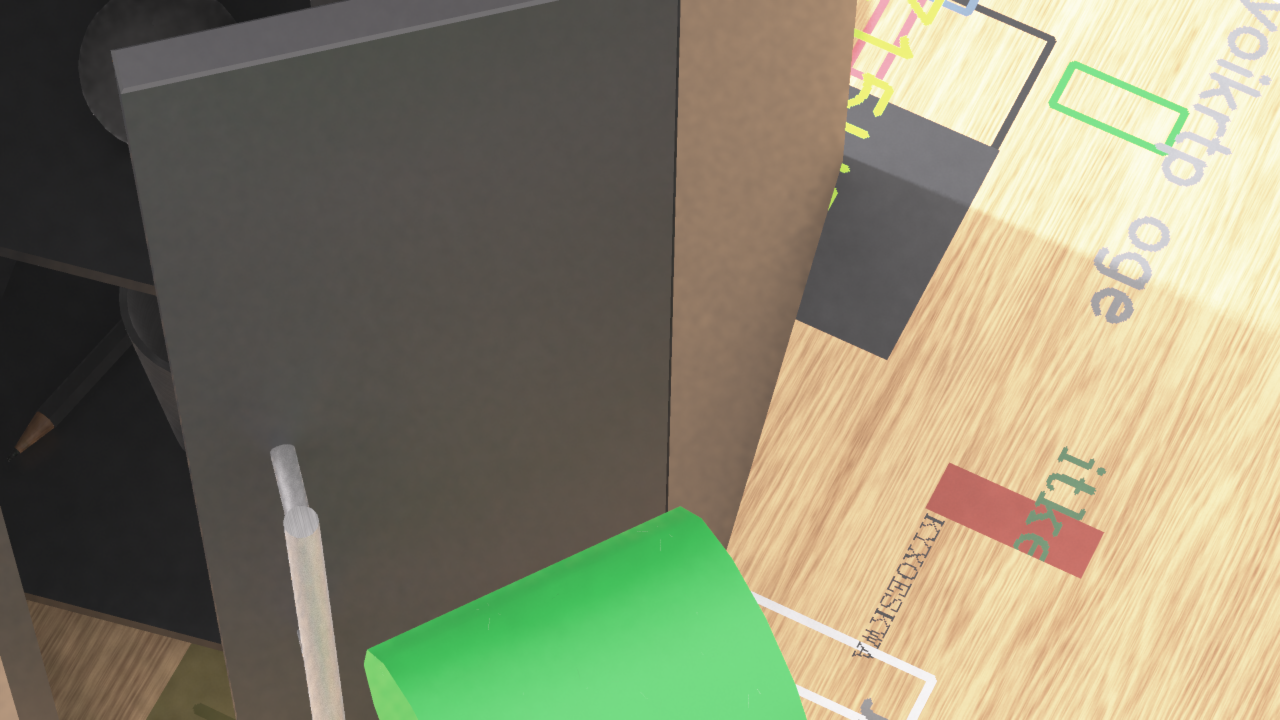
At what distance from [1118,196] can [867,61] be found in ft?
0.395

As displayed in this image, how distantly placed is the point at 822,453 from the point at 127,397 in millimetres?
279

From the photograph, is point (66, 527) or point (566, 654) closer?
point (566, 654)

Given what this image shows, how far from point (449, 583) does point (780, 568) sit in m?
0.298

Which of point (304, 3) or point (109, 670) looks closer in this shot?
point (304, 3)

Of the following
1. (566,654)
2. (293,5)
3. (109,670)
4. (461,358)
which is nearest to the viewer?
(566,654)

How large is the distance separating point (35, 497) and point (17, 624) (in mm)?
285

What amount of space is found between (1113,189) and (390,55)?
717 millimetres

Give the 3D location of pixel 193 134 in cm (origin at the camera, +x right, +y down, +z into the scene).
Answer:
(-12.2, -6.1, 128.2)

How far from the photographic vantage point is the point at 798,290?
74.46 inches

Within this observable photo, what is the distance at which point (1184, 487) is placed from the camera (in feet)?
6.159

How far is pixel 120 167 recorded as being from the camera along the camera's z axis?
62.50 inches

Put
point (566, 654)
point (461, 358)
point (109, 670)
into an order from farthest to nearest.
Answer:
1. point (109, 670)
2. point (461, 358)
3. point (566, 654)

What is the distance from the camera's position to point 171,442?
6.155 feet

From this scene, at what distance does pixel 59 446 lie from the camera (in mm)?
1875

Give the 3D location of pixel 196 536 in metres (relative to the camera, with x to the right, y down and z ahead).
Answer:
(-0.175, 0.070, 1.858)

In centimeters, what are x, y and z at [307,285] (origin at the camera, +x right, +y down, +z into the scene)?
(-9.7, -2.2, 137.5)

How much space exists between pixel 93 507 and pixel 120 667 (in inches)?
2.65

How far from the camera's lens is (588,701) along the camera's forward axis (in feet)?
4.188

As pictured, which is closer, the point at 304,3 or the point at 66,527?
the point at 304,3

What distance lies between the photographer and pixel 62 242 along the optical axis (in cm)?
157.4

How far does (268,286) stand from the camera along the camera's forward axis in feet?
4.493

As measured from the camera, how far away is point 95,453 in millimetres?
1874
